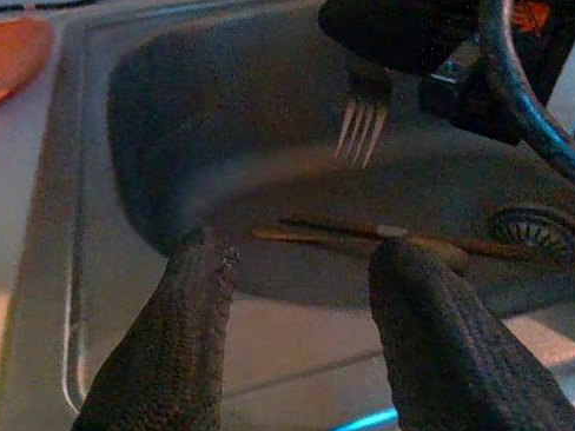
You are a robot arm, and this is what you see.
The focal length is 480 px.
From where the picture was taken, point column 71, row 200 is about 203 millimeters away.
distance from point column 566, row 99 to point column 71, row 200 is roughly 186 millimeters
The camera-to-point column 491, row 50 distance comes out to 117 millimeters.
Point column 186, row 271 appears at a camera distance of 81 millimeters.
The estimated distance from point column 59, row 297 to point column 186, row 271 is 98 millimeters.
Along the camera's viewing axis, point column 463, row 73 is 155 millimeters out.
